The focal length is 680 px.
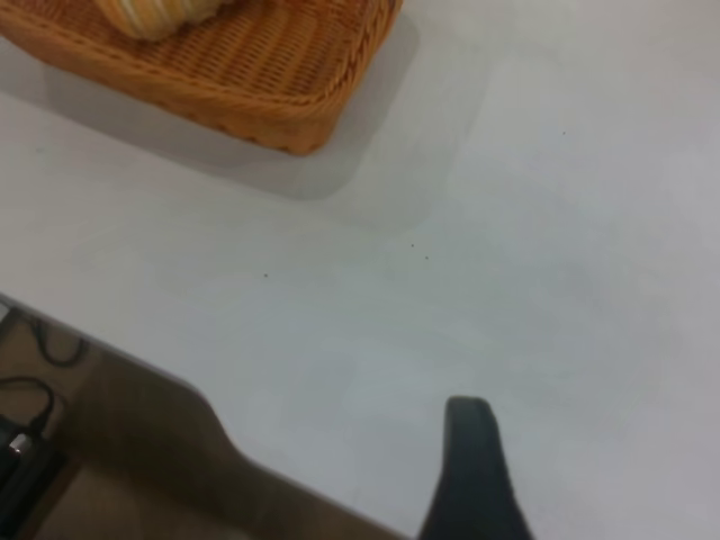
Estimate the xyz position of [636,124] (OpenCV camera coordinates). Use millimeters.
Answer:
(219, -117, 535)

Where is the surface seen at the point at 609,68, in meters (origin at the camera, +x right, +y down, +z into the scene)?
(0.207, -0.168, 0.559)

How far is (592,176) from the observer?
51.1cm

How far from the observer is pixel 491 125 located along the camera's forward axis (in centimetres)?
52.6

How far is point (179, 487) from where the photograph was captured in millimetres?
1230

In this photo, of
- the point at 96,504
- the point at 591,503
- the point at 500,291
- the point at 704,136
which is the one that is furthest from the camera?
the point at 96,504

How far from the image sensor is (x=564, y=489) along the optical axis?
1.342ft

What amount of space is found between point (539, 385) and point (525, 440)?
0.037 metres

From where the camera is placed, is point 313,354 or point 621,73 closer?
point 313,354

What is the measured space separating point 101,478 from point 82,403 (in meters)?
0.148

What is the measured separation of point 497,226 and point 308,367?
0.169 metres

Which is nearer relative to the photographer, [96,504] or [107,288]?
[107,288]

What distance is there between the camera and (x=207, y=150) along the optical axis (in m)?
0.500

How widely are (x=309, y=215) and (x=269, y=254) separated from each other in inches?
1.65

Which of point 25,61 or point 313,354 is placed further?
point 25,61

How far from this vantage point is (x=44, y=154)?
0.490m

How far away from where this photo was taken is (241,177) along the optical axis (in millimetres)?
492

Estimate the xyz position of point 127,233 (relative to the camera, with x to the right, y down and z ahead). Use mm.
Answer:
(-154, -29, 467)

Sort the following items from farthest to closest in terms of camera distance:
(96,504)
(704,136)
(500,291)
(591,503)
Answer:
(96,504) > (704,136) > (500,291) > (591,503)

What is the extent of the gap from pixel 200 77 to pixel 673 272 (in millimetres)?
365

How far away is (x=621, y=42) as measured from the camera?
0.573 meters

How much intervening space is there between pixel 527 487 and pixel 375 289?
0.154 metres

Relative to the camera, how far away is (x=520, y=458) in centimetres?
41.5
